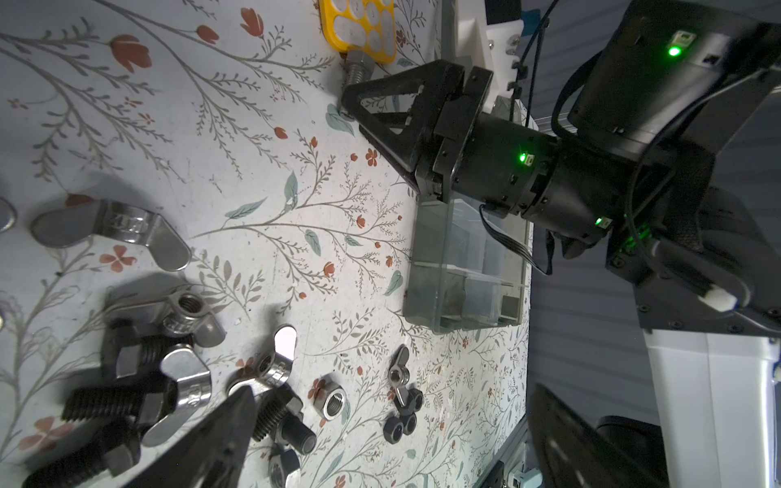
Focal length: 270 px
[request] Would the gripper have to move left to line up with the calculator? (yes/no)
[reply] yes
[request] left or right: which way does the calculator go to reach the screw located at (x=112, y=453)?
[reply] left
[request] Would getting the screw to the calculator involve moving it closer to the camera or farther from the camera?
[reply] farther
